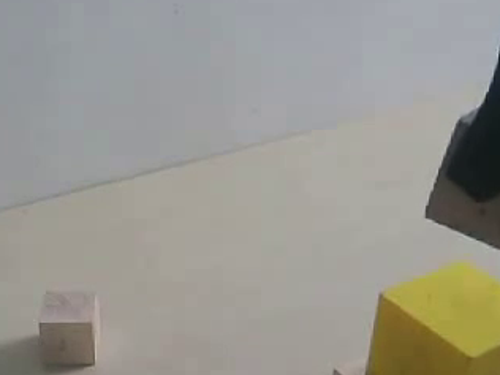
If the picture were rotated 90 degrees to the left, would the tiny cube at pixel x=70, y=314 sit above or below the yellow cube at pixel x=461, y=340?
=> Below.
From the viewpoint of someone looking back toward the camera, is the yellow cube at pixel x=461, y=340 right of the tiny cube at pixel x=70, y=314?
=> No.
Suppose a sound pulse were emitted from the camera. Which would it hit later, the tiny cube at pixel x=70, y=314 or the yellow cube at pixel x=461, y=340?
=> The tiny cube.
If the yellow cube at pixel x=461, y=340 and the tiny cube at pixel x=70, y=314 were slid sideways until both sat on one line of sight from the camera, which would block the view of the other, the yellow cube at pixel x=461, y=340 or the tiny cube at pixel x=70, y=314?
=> The yellow cube.
